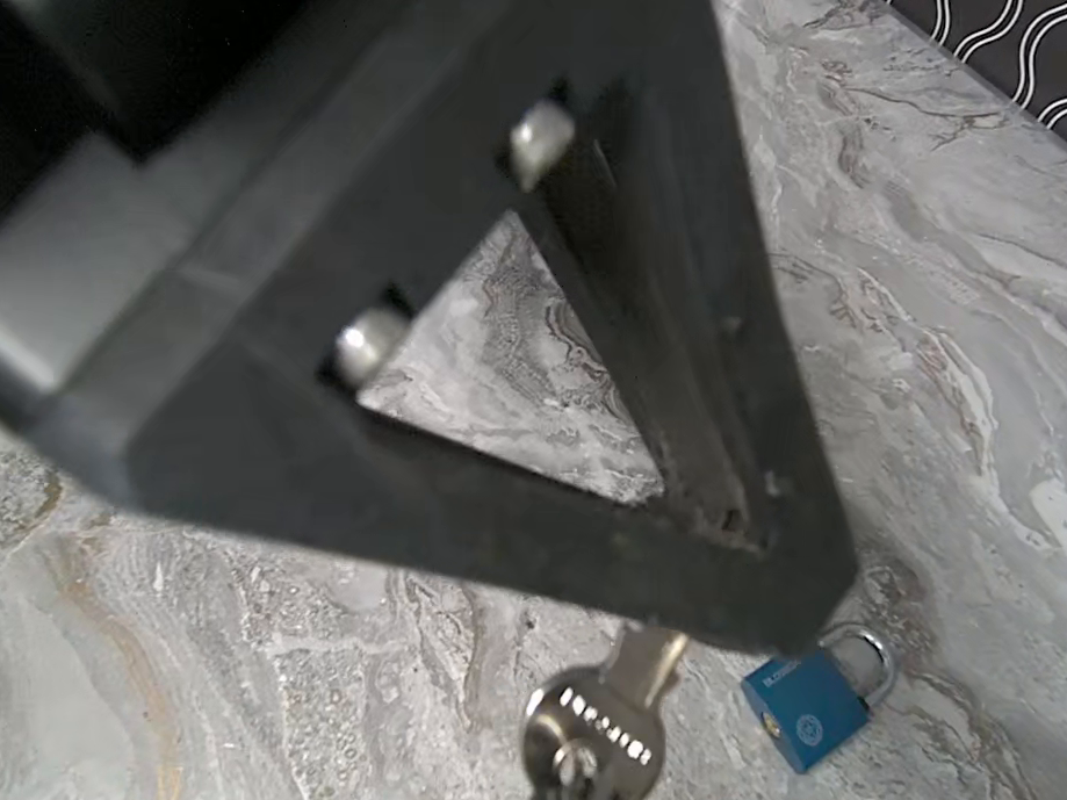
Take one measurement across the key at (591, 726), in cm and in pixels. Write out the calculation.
True span ≈ 1.7 cm
Opposite edges: (526, 713), (663, 742)
Apparent span = √((663 - 526)² + (742 - 713)²) = 140 px
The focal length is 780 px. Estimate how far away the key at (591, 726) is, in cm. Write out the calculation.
Depth = focal length · true span / apparent span = 780 · 1.7 / 140 = 9.5 cm
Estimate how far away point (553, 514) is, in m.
0.074
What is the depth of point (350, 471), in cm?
6.2
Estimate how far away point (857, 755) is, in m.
0.307
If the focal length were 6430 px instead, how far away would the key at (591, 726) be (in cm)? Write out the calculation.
Depth = focal length · true span / apparent span = 6430 · 1.7 / 140 = 78.1 cm
